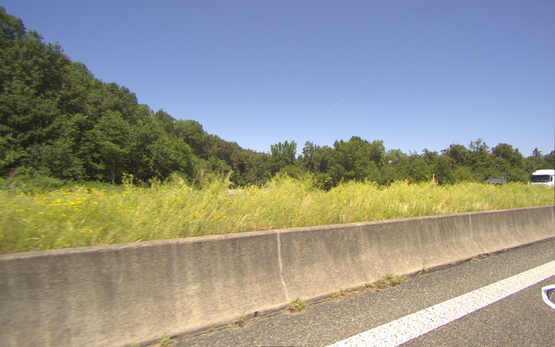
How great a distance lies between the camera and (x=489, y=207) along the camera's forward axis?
20.9ft

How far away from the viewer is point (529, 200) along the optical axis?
341 inches

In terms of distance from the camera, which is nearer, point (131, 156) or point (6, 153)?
point (6, 153)

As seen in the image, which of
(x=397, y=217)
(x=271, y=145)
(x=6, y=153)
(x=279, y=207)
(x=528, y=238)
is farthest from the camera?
(x=271, y=145)

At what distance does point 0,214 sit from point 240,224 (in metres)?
2.21

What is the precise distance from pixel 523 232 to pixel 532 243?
283 millimetres

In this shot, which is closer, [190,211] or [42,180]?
[190,211]

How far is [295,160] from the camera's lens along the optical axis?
65.8 m

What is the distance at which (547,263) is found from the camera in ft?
16.7

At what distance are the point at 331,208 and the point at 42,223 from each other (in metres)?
3.49

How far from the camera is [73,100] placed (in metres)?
41.2

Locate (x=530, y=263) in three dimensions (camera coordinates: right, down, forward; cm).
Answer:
(442, 149, 501)

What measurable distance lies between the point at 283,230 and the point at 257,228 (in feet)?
1.04

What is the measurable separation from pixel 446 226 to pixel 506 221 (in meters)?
2.44

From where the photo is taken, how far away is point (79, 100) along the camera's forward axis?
42.5m

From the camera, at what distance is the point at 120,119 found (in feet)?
143

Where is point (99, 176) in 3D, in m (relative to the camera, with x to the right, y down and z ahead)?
(-26.70, 0.11, 42.17)

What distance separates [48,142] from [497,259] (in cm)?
4198

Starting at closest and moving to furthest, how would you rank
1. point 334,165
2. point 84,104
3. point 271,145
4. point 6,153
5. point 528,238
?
point 528,238 → point 6,153 → point 84,104 → point 334,165 → point 271,145

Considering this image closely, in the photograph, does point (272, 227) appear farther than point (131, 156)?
No

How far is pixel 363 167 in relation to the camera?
2158 inches

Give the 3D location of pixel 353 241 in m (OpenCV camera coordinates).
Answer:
(1.03, 0.87, 3.96)

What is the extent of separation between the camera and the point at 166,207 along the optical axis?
3.80 metres
